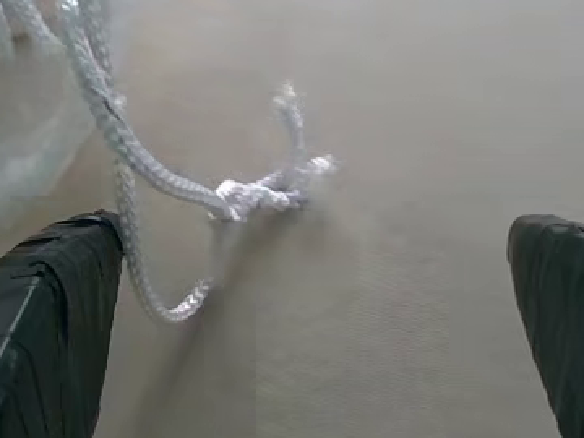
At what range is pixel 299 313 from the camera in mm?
126

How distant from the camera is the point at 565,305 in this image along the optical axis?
8.6cm

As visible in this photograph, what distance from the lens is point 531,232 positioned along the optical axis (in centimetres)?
9.6

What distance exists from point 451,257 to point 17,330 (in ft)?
0.301

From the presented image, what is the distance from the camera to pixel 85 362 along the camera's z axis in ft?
0.258

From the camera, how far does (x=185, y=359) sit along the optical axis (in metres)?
0.120

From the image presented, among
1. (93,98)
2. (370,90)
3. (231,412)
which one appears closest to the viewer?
(93,98)

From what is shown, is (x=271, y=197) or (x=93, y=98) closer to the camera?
(x=93, y=98)

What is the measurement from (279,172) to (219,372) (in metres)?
0.046

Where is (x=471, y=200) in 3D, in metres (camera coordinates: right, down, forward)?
(0.038, -0.004, 0.141)

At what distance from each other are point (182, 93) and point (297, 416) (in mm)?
81

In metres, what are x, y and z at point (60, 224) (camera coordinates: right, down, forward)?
(-0.035, 0.001, 0.094)

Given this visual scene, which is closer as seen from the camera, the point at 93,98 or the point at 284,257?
the point at 93,98

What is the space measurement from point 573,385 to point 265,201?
72 mm

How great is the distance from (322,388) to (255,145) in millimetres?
57

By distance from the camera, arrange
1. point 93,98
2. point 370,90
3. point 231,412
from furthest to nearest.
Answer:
1. point 370,90
2. point 231,412
3. point 93,98

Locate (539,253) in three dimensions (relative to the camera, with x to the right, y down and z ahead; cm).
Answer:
(3.5, 0.5, 9.4)

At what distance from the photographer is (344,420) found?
0.114m

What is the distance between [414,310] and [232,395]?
3.8 cm

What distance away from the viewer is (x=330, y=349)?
4.79 inches

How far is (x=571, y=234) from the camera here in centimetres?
8.8

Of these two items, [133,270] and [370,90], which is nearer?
[133,270]

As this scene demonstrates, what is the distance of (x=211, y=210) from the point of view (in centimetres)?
13.0
